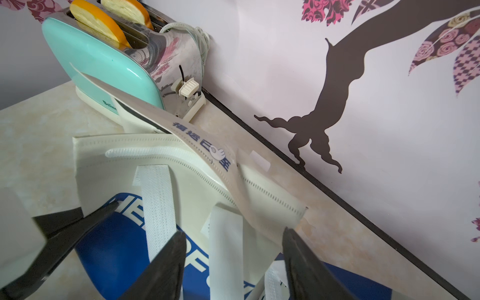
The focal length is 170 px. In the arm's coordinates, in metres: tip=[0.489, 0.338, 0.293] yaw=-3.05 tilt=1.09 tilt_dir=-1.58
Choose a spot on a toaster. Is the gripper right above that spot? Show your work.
Toaster: pixel (155, 70)
Going straight down, the gripper lands at: (207, 261)
Offset right in the image ≈ -0.122 m
Offset up in the image ≈ 0.242 m
Image right, in the arm's axes = (cos(yaw), sin(yaw)) = (cos(-3.05), sin(-3.05)) = (-0.996, -0.091)
Image up, in the arm's axes = (-sin(yaw), cos(yaw)) = (0.091, -0.996)
Move = offset right × image right + offset up × image up = -0.122 × (-0.996, -0.091) + 0.242 × (0.091, -0.996) = (0.144, -0.230) m
Goal = tip + move = (0.489, 0.338) + (0.144, -0.230) = (0.633, 0.108) m
Distance to move = √(0.144² + (-0.230)²) = 0.271 m
Lined up (within 0.02 m)? 0.271 ≥ 0.02, so no
